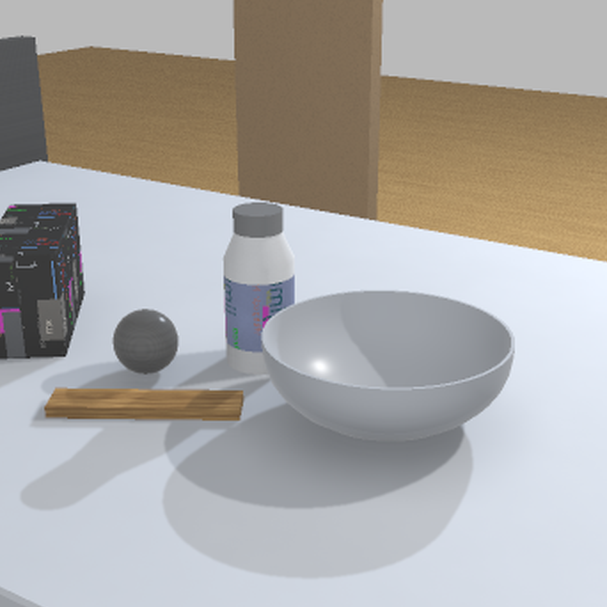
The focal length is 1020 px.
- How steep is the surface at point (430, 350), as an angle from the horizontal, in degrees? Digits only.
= 47
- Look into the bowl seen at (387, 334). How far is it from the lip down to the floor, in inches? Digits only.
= 2
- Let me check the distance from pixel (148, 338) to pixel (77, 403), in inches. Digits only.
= 2
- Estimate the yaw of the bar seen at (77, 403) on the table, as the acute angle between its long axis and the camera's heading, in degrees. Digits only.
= 88
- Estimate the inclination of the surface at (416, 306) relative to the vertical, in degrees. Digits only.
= 5
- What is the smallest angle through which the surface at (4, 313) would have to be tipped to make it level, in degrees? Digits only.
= 90
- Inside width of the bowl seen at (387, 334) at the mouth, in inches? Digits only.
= 5
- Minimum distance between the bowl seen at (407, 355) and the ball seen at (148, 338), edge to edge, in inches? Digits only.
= 3
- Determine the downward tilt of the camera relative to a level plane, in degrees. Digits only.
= 21
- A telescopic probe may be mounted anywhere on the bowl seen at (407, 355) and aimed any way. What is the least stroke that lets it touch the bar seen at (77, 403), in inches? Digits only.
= 1
